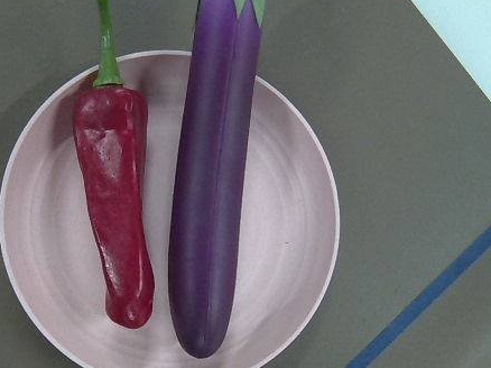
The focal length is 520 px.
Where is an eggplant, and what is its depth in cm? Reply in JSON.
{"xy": [230, 15], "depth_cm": 27.7}
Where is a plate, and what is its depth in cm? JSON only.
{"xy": [289, 211], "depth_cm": 33.1}
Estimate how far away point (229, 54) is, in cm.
28.0
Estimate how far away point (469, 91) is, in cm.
36.1
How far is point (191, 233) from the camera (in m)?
0.29
